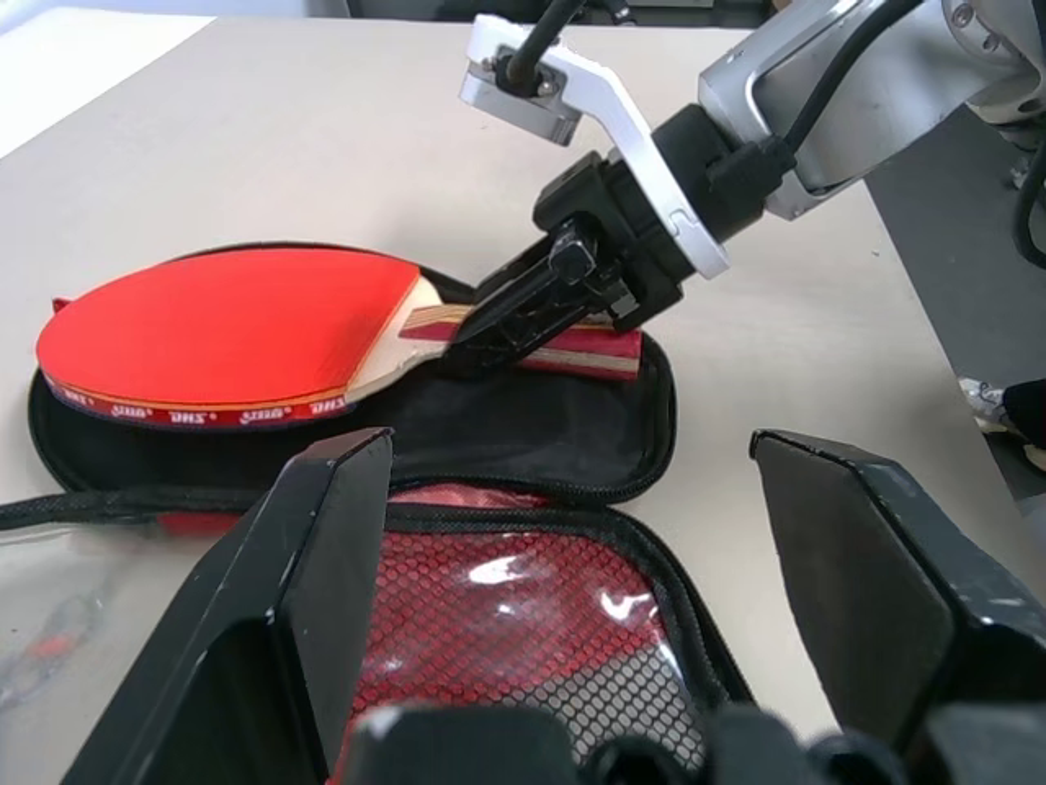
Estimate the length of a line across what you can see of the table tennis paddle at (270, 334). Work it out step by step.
True span ~ 17.4 cm
Edges: (38, 354), (459, 319)
Span in the image = sqrt((459 - 38)**2 + (354 - 319)**2) = 422 px
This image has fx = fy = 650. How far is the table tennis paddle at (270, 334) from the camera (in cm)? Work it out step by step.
Depth = focal length * true span / span in the image = 650 * 17.4 / 422 = 26.8 cm
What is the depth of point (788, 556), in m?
0.093
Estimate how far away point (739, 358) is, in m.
0.296
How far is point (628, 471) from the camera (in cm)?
24.4
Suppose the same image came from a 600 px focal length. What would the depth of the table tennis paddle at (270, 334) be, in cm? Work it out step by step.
Depth = focal length * true span / span in the image = 600 * 17.4 / 422 = 24.7 cm
